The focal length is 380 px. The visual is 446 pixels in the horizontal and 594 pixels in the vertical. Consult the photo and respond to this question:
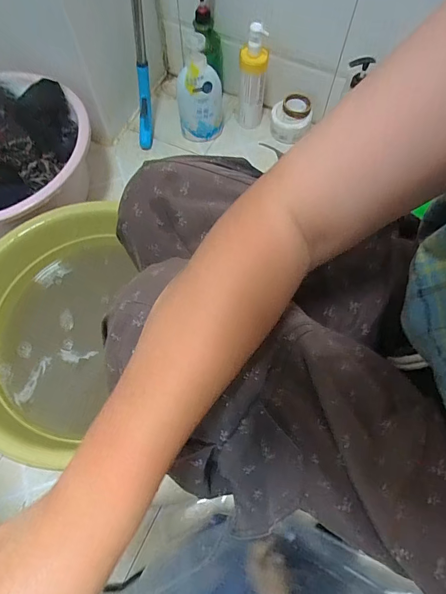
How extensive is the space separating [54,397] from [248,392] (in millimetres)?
521

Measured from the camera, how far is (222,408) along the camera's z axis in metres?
0.283

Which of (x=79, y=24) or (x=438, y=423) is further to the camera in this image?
(x=79, y=24)

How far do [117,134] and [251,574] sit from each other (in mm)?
984

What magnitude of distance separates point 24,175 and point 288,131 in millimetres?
676

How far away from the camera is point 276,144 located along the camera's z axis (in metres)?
1.082

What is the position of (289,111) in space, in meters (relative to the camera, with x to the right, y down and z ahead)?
(0.184, -0.508, 1.034)

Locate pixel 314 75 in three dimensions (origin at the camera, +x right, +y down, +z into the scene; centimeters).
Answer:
(25.0, -60.6, 102.9)

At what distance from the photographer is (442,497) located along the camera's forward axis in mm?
289

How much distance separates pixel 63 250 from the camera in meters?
0.719

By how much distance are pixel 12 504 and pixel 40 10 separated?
2.981ft

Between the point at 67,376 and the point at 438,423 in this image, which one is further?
the point at 67,376

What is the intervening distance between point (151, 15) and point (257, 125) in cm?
38.8

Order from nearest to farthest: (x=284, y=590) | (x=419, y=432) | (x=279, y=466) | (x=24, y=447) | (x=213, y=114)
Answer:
(x=279, y=466), (x=419, y=432), (x=284, y=590), (x=24, y=447), (x=213, y=114)

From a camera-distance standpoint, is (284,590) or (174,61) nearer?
(284,590)

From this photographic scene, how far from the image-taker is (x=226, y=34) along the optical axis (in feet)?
3.296

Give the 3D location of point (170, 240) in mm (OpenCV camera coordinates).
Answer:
(-49, -53, 352)

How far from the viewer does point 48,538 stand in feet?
0.639

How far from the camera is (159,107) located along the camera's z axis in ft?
3.685

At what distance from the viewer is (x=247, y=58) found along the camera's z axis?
0.921 meters

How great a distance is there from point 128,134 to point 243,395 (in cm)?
94.0

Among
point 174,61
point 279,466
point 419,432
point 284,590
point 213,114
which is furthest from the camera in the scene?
point 174,61

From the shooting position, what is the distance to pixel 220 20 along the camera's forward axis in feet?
3.122
